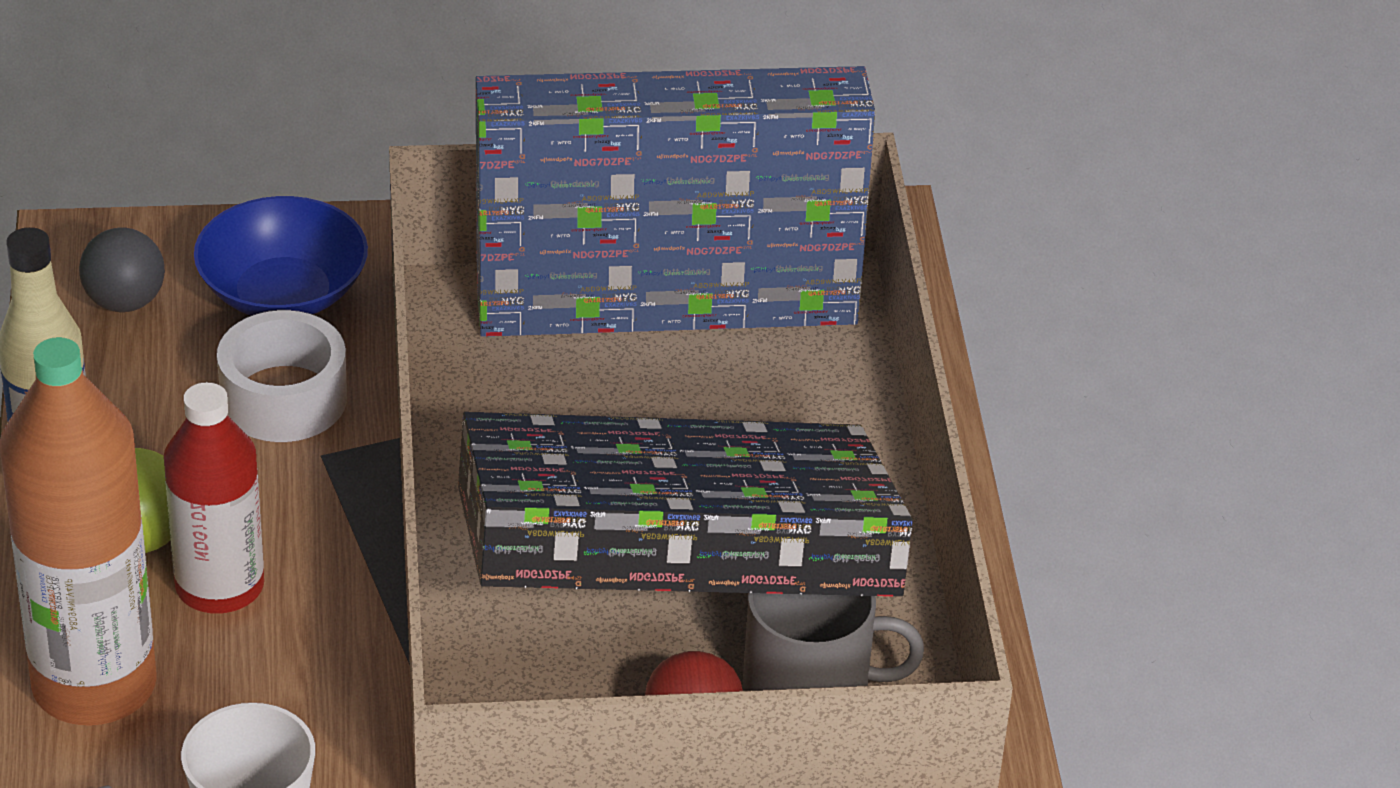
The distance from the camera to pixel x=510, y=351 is 2.75 meters.
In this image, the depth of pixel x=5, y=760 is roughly 2.42 meters.
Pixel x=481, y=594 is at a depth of 2.56 meters.
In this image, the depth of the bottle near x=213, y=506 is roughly 2.46 meters.
